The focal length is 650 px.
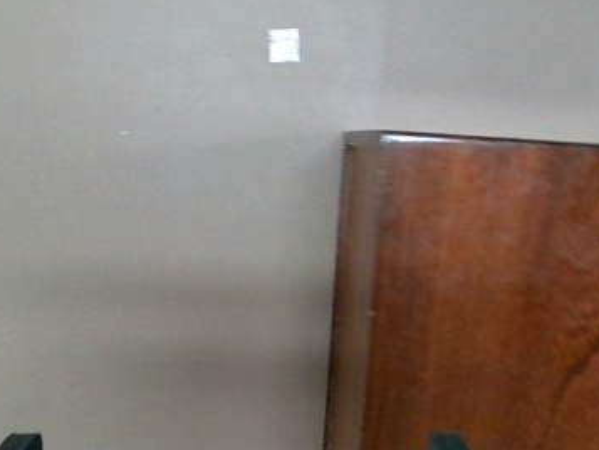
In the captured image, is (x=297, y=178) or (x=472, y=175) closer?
(x=472, y=175)

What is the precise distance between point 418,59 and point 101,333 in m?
0.392

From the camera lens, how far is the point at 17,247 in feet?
1.965

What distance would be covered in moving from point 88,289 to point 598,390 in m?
0.434

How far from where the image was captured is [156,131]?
23.31 inches

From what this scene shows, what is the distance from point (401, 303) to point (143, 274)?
0.957 ft

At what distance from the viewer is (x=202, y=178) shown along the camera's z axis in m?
0.600

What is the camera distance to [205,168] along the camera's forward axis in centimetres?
59.9

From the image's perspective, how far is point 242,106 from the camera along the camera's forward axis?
0.594 m

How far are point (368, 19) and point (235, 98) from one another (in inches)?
5.54

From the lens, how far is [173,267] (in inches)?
24.02

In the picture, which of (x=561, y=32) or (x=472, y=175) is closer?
(x=472, y=175)

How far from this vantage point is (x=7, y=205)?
59.3cm

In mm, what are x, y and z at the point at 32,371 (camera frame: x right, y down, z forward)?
(-256, 140, 616)

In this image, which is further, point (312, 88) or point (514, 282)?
point (312, 88)

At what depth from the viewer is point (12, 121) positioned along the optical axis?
583 millimetres

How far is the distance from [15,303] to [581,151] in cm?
50.0

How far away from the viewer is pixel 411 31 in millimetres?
594

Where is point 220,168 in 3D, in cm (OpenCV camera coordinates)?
(-7.4, -5.2, 60.0)

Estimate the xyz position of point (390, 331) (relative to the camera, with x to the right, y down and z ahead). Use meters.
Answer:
(0.056, 0.066, 0.409)

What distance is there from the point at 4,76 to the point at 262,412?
397mm
